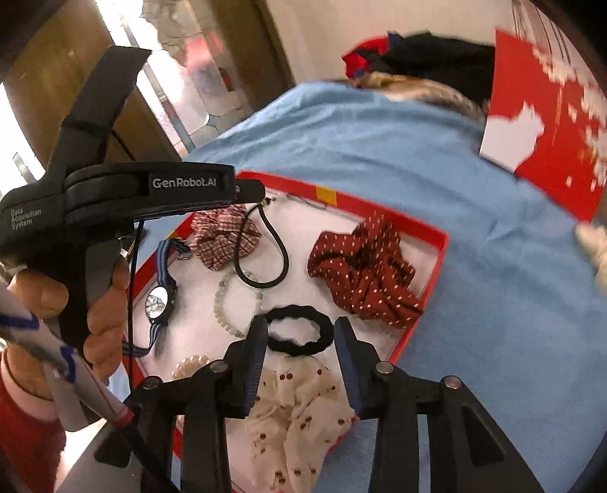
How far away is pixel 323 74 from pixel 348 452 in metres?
1.119

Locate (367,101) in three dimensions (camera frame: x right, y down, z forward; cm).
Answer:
(13.4, -32.1, 37.3)

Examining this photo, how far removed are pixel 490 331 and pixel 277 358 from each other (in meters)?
0.173

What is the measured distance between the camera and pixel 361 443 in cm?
12.0

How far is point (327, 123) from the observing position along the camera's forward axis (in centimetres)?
37.3

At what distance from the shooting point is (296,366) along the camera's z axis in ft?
0.490

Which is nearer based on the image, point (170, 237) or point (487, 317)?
point (487, 317)

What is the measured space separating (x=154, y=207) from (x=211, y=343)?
0.140 metres

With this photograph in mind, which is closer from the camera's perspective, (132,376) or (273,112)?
(132,376)

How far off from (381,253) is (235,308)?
129 mm

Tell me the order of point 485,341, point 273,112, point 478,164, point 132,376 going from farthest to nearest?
point 273,112, point 478,164, point 132,376, point 485,341

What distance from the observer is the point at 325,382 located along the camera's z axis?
138 mm

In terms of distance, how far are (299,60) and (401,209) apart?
0.955 metres

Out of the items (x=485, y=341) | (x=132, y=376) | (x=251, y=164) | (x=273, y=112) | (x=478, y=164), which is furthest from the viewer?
(x=273, y=112)

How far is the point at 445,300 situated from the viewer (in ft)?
0.533

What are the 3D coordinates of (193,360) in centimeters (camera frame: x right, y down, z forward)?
(-9.1, 8.5, 17.3)

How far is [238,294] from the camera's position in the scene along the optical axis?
0.669 ft

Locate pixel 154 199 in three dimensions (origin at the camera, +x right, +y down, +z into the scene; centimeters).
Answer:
(-5.6, -2.4, 7.5)

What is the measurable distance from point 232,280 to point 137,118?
0.735m

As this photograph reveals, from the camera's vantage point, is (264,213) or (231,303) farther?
(264,213)

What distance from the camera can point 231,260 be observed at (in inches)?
9.04

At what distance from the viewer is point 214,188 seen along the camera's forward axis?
98mm

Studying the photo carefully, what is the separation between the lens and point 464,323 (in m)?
0.147
